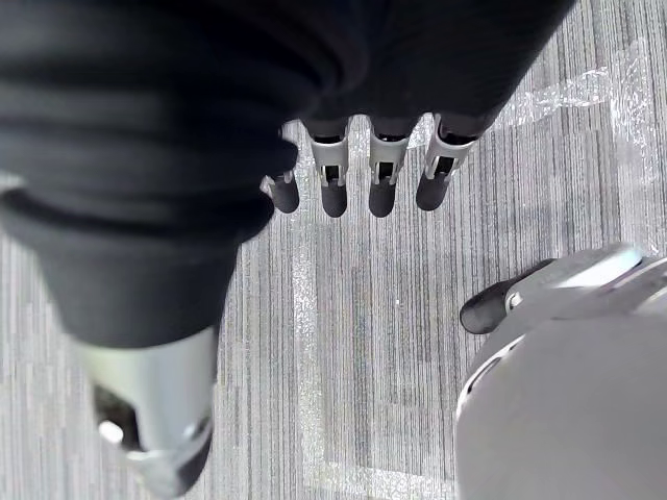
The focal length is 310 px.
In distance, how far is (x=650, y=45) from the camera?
0.462 meters

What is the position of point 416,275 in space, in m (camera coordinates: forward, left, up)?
(0.559, -0.162, -0.023)

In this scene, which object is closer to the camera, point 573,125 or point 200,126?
point 200,126

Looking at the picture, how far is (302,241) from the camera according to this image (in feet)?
2.036

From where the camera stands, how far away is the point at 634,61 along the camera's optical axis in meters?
0.470

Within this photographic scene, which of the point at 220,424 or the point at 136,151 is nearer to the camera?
the point at 136,151

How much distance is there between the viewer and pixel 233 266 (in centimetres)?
6.8

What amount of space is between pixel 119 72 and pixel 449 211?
560 mm

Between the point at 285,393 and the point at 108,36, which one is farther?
the point at 285,393

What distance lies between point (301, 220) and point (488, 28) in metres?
0.567

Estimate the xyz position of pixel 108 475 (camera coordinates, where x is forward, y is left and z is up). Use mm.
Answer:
(805, 558, -551)

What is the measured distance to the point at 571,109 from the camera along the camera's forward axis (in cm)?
49.8

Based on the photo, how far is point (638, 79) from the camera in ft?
1.539

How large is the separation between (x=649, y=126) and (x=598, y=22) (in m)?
0.186

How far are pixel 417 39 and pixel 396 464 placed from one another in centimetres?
67.0

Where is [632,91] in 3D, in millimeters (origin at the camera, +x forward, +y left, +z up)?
(473, -473, 264)

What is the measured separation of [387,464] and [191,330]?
2.121 ft

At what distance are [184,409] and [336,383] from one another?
581mm

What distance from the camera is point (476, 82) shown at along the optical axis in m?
0.072

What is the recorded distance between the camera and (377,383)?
0.582 meters

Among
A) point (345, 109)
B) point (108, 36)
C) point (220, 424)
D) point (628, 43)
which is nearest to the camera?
point (108, 36)

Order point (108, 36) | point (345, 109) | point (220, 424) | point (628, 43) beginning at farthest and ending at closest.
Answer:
1. point (220, 424)
2. point (628, 43)
3. point (345, 109)
4. point (108, 36)

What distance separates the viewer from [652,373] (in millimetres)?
90
